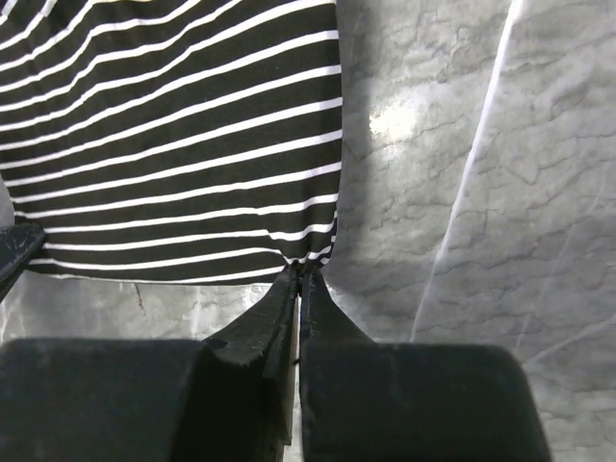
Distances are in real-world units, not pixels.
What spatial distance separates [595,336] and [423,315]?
5.3 centimetres

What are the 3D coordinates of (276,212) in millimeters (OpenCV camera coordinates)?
(-15, -6, 145)

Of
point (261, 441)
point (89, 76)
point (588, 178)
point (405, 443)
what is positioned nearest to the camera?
point (405, 443)

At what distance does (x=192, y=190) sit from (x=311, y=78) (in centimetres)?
7.4

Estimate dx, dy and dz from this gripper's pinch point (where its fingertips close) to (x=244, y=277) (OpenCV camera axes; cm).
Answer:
(-2.6, 0.3, 1.8)

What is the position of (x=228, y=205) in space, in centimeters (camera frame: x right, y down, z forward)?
(-3.7, -1.0, 16.0)

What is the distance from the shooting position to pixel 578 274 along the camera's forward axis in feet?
0.39

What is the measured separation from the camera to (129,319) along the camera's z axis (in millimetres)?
215

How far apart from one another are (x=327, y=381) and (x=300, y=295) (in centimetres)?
8.8

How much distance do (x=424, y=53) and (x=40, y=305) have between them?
0.910 ft

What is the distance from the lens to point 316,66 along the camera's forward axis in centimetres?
12.7

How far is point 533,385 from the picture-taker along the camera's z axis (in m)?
0.13

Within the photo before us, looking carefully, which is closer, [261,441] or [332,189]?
[261,441]

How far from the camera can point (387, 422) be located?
1.17 inches

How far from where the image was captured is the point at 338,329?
8.5 cm

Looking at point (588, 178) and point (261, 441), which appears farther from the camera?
point (588, 178)

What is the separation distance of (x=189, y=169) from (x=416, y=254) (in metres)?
0.10

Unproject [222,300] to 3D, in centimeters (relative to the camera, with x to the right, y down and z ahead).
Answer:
(-4.5, 3.5, 18.2)

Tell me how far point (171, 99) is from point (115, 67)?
34 millimetres

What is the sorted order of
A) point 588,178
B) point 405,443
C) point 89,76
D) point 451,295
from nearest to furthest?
point 405,443, point 588,178, point 451,295, point 89,76

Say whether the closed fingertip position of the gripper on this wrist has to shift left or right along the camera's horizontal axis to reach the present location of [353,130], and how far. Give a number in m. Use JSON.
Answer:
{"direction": "right", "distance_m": 0.019}

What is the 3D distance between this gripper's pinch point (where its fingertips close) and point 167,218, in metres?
0.07

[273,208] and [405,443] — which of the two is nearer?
[405,443]

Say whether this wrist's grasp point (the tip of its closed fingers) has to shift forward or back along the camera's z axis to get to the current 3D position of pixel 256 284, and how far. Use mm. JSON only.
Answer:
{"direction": "forward", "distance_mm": 20}

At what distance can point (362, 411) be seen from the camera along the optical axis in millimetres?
30

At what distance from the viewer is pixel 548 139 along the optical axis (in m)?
0.11

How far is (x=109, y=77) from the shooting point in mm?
168
